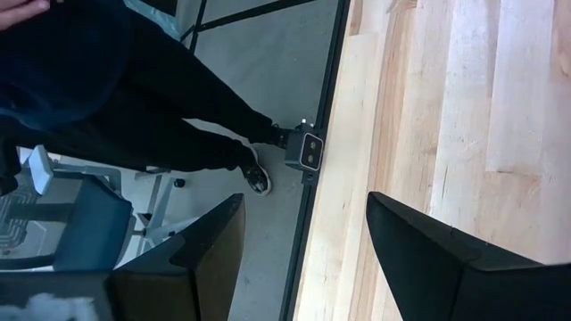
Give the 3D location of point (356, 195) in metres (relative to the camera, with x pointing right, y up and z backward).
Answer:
(0.089, -0.046, -0.354)

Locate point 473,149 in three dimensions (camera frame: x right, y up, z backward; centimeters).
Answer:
(19.6, 0.9, -29.6)

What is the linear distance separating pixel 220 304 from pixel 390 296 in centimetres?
28.6

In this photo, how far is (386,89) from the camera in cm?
36.4

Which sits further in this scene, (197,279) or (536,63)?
(536,63)

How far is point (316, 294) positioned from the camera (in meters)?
0.354

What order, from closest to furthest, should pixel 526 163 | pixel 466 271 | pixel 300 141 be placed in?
pixel 466 271
pixel 526 163
pixel 300 141

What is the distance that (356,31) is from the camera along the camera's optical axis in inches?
16.18

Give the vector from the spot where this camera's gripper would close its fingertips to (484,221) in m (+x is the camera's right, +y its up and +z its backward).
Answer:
(0.184, -0.043, -0.168)

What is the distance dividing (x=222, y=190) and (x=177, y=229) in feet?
1.109

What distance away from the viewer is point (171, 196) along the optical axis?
1.645 meters

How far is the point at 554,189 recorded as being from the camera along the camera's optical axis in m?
0.255

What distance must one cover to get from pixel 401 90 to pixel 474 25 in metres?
0.103

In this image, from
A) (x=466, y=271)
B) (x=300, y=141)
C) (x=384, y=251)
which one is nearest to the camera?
(x=466, y=271)

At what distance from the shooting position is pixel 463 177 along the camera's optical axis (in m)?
0.296

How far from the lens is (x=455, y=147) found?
0.306 meters

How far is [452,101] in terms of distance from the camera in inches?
12.51

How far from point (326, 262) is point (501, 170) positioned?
0.698 ft

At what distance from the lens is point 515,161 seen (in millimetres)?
275

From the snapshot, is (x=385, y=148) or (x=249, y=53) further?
(x=249, y=53)

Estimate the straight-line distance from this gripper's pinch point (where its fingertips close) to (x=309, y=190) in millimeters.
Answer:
288

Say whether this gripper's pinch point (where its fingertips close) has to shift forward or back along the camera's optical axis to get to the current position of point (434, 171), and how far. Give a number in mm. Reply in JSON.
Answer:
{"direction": "forward", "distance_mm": 203}

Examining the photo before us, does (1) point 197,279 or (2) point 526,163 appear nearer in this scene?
(1) point 197,279

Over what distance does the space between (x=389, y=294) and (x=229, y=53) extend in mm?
1624

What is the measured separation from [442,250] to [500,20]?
36.0cm

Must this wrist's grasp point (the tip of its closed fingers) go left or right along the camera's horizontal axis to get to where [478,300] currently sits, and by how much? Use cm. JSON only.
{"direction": "right", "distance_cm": 2.6}

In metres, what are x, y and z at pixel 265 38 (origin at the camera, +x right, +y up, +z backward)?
(-0.098, 0.633, -1.527)
